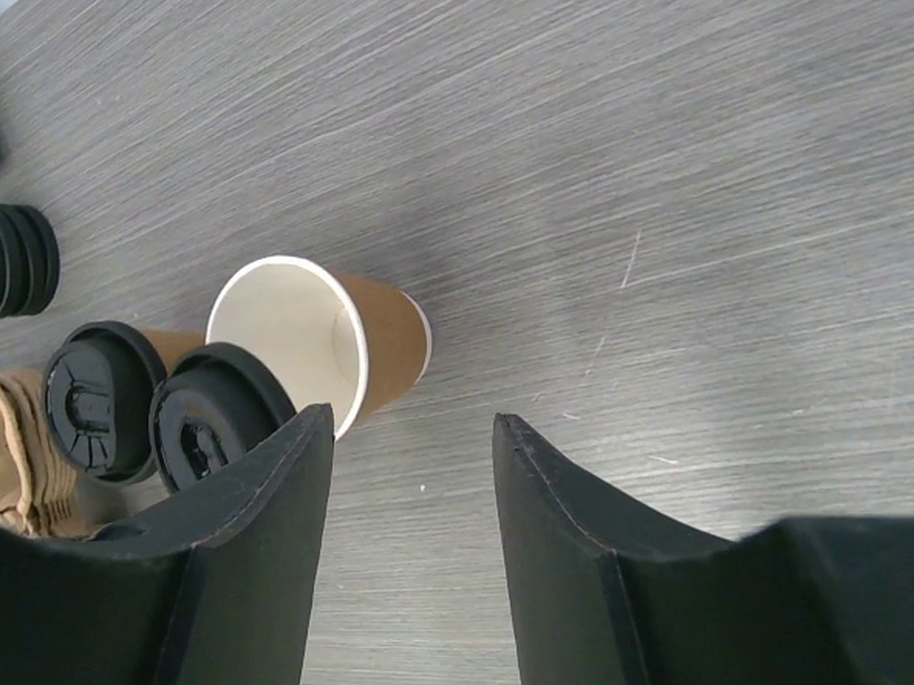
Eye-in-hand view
Query: Which way, and how far, should the hand shift sideways to be centered on the black lid at (221, 402)? Tell me briefly.
Result: Close to 7.4 centimeters left.
Query: How far should you strafe to line up with the cup at (342, 337)? Tell me briefly.
Result: Something like 4.5 centimeters left.
